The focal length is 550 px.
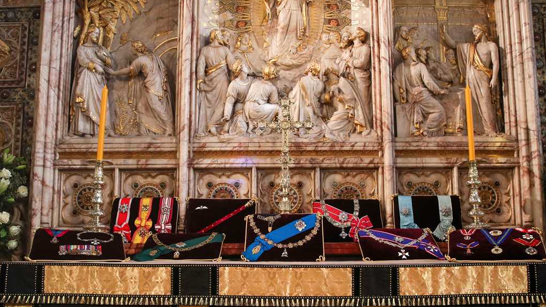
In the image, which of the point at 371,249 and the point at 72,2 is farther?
the point at 72,2

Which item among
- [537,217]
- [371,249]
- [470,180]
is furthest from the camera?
[537,217]

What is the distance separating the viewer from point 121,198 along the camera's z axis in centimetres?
767

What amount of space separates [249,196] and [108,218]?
6.57 ft

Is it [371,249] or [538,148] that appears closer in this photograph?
[371,249]

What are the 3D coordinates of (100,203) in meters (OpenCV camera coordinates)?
(-1.64, 0.47, 5.28)

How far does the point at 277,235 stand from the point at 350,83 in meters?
4.11

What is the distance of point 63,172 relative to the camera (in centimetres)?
797

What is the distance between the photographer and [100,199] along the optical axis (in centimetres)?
531

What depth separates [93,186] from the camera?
792cm

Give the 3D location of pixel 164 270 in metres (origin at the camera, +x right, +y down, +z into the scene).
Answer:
(-0.82, 0.89, 4.22)

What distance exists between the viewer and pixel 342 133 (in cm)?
798

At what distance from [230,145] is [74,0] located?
3341 mm

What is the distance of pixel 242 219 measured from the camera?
268 inches

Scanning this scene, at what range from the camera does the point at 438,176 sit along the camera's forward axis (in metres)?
7.85

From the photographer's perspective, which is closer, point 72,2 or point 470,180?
point 470,180

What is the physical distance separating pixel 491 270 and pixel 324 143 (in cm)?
392

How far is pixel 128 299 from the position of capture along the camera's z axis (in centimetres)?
419

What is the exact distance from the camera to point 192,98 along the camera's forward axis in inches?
315

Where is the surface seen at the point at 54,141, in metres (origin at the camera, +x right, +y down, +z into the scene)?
(-3.10, -0.18, 7.93)

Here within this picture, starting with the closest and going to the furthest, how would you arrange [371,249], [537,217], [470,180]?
1. [371,249]
2. [470,180]
3. [537,217]

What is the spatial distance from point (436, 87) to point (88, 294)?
5.83 m

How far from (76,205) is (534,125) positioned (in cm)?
648
